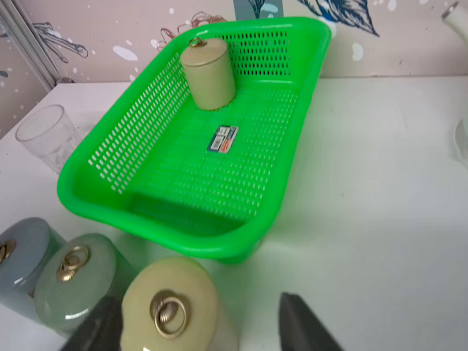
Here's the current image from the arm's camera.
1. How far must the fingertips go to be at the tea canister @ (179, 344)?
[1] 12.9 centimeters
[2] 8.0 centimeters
1
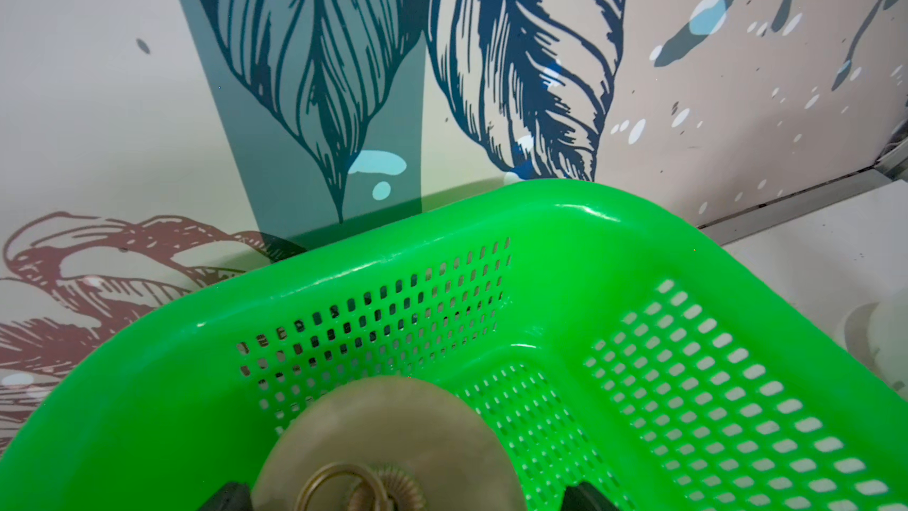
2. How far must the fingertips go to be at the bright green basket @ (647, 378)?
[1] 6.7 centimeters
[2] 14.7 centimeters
2
